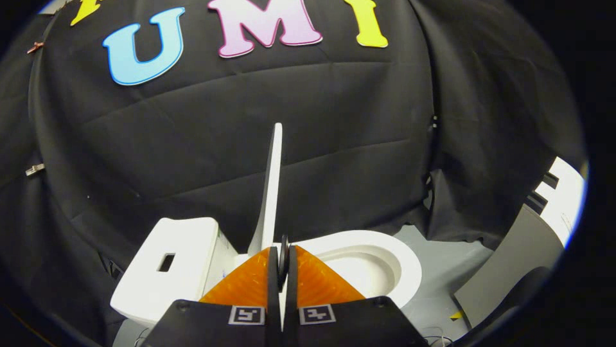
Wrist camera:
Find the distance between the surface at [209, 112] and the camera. 592mm
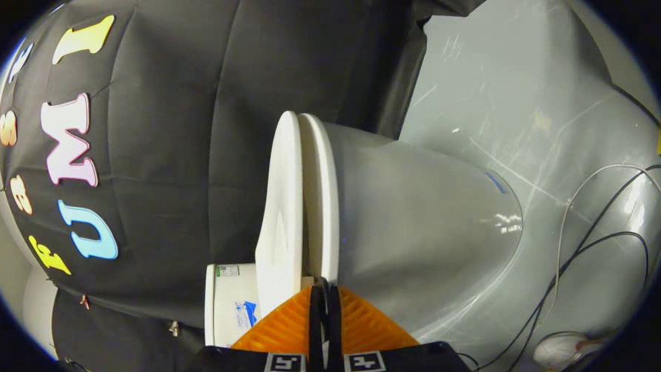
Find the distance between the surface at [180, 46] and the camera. 456mm
